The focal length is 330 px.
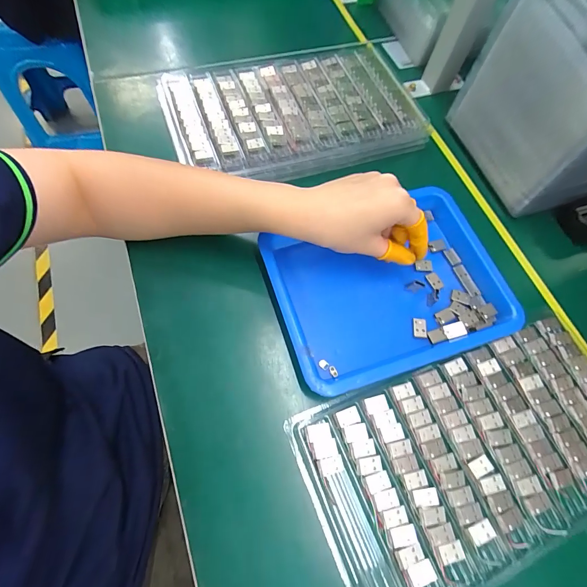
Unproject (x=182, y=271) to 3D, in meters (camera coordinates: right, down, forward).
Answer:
(-0.114, -0.022, 0.333)

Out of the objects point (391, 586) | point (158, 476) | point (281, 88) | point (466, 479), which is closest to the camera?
point (391, 586)

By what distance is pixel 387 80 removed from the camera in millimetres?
424

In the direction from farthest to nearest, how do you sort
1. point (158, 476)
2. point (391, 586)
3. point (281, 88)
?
point (281, 88)
point (158, 476)
point (391, 586)

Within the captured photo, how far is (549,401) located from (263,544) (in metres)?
0.270

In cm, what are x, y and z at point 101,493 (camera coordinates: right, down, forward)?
(-18.6, 19.3, 31.0)

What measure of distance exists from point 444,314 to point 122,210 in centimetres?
31.4

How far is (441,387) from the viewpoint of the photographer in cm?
28.9

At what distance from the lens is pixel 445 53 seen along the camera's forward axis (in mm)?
429

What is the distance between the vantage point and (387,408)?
10.94 inches

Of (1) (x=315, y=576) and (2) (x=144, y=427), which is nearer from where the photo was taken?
(1) (x=315, y=576)

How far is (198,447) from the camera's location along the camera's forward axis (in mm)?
260

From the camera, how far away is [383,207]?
0.259 m

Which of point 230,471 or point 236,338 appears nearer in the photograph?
point 230,471

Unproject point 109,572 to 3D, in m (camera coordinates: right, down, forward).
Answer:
(-0.166, 0.251, 0.288)

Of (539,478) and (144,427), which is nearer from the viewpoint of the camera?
(539,478)

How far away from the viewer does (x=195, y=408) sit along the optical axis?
27.6 centimetres

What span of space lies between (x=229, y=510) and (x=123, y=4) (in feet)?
2.707

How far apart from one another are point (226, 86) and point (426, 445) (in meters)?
0.447

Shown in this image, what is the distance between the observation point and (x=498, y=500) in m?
0.253

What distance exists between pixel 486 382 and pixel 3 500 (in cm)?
38.2

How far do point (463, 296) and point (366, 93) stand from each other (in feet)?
0.898

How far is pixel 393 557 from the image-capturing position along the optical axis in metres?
0.234
